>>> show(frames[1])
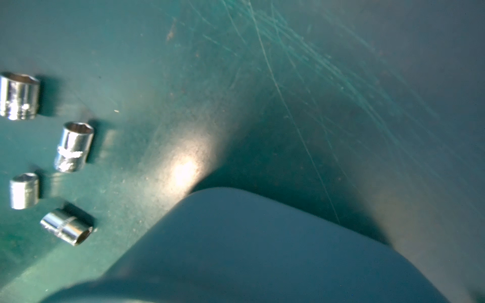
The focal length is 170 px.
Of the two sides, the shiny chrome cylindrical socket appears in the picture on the left.
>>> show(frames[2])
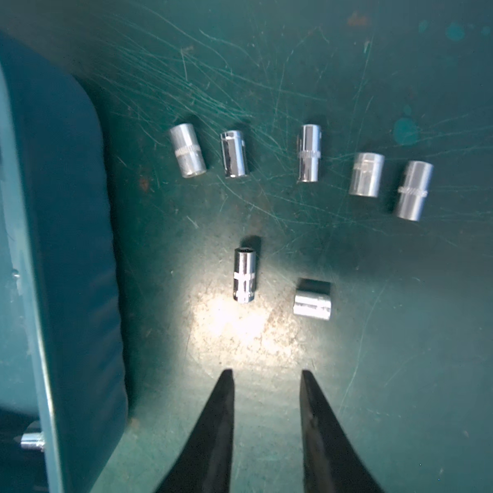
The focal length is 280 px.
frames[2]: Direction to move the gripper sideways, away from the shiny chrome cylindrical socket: left.
